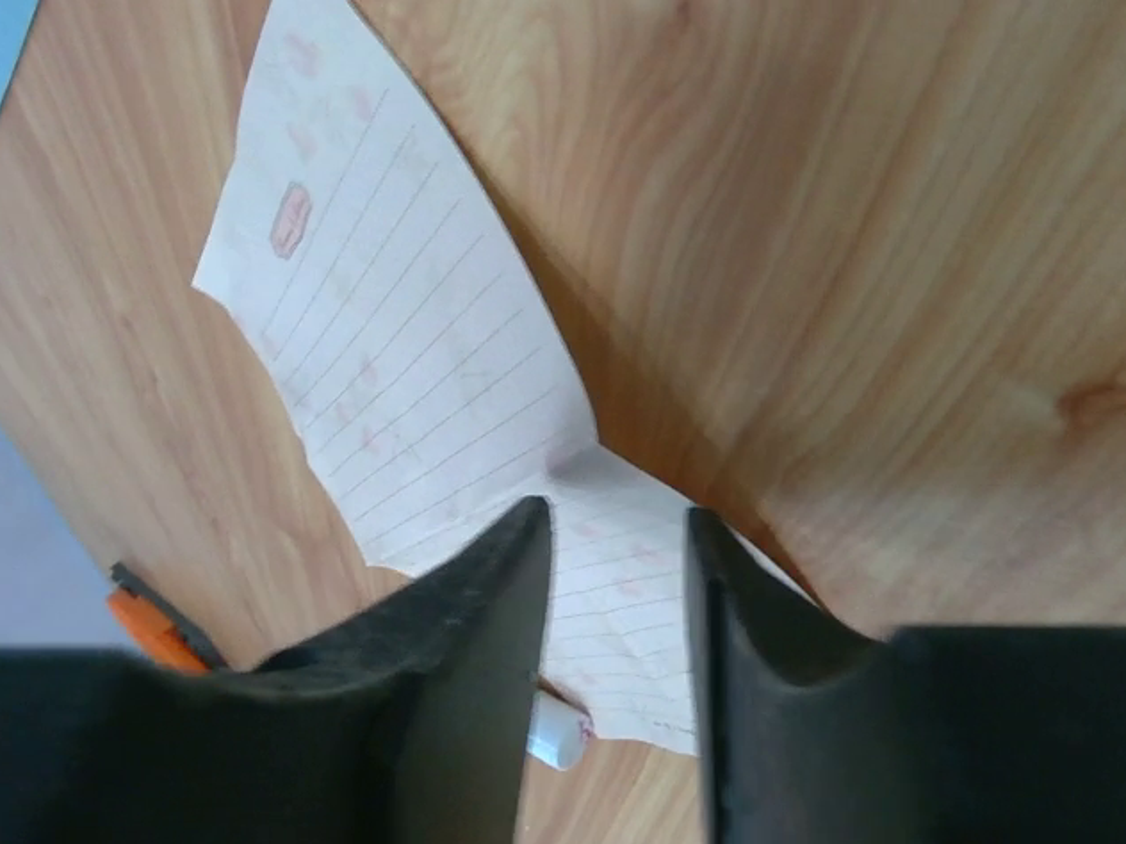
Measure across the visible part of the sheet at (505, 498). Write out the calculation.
Physical size ≈ 20.5 cm
Endpoints: (244, 92), (665, 747)
Size in the image = √((665 − 244)² + (747 − 92)²) = 779 px
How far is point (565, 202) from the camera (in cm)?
13.3
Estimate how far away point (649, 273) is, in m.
0.131
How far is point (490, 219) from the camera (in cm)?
14.0
